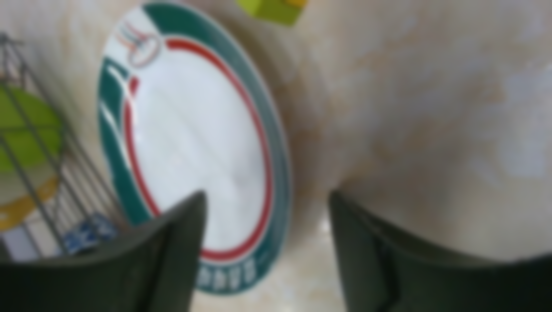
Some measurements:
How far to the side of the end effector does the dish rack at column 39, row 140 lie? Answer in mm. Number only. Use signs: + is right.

-248

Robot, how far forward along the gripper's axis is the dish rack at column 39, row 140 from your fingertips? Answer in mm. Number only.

126

